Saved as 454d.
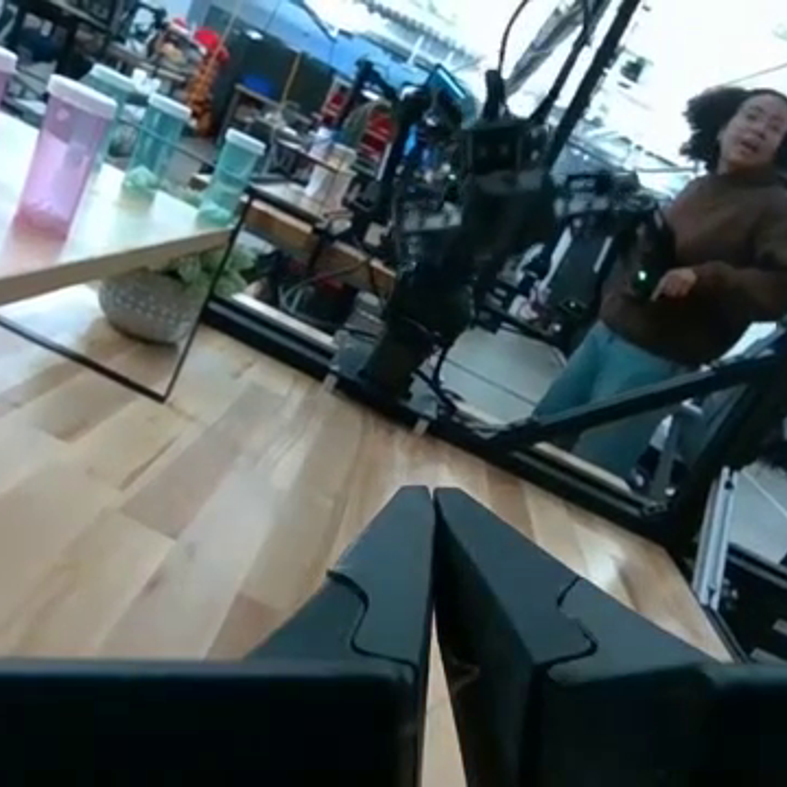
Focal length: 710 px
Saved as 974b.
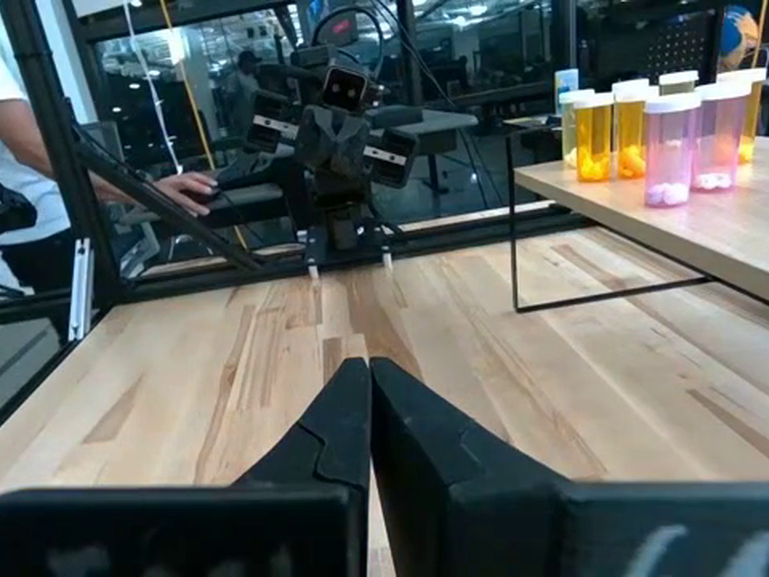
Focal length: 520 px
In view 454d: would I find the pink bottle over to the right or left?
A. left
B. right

A

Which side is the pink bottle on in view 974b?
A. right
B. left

A

